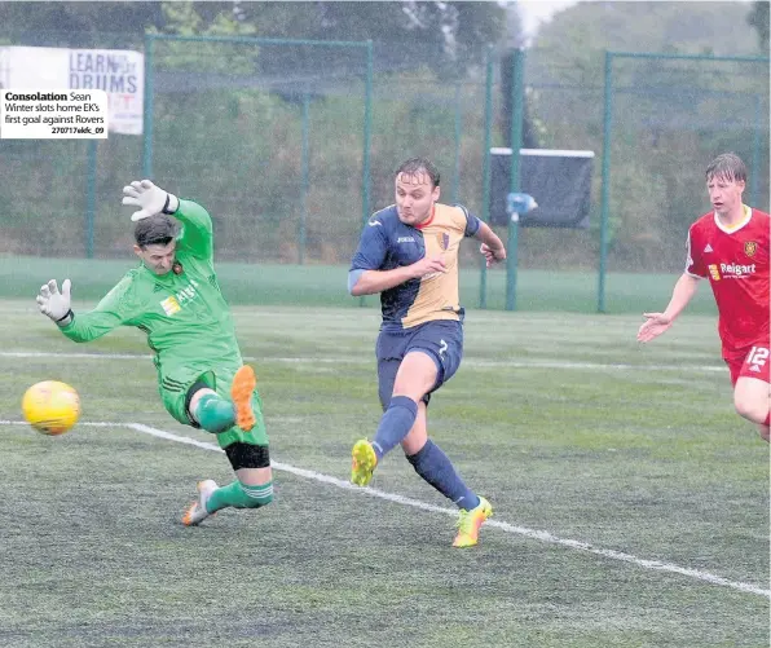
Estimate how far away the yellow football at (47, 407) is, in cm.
1566.3
